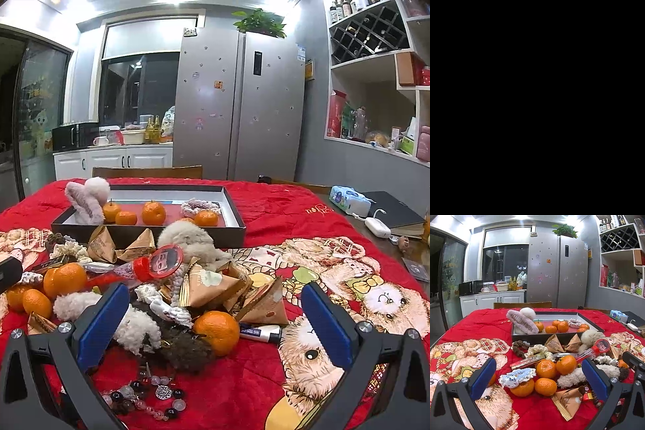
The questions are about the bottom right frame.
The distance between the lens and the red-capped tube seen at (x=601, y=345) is 19.6 centimetres.
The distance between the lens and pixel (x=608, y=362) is 15.8 centimetres.
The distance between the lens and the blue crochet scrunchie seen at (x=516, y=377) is 13.5 centimetres.
